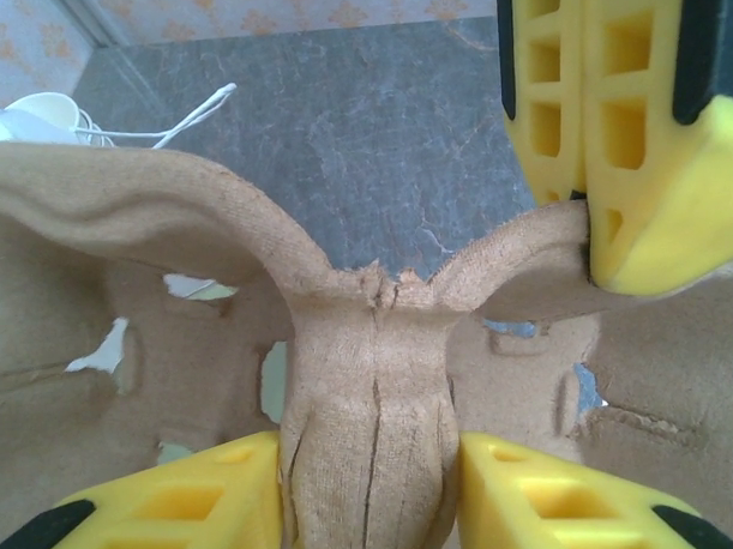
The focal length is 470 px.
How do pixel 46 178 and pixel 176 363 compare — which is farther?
pixel 176 363

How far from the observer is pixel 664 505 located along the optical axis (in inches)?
2.47

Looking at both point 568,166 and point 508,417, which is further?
point 508,417

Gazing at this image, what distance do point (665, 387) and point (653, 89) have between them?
87mm

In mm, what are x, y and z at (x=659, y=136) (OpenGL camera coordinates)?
(41, 19, -66)

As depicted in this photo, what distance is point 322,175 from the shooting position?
1.794 feet

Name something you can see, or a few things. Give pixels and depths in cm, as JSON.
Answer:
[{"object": "cardboard tray", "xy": [370, 385], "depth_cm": 7.8}]

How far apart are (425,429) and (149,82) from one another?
74.2cm

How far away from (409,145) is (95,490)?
51.5cm

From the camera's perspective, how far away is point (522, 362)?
127 millimetres

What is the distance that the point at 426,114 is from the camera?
1.820 feet

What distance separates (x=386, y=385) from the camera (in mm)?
78

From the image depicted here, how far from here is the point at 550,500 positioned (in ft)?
0.23

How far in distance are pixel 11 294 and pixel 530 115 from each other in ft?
0.37

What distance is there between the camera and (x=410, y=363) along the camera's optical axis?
3.12 inches

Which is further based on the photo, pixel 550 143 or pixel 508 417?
pixel 508 417

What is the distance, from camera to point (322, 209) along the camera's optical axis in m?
0.53

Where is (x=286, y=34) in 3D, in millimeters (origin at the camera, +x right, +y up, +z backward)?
(-113, 339, -662)
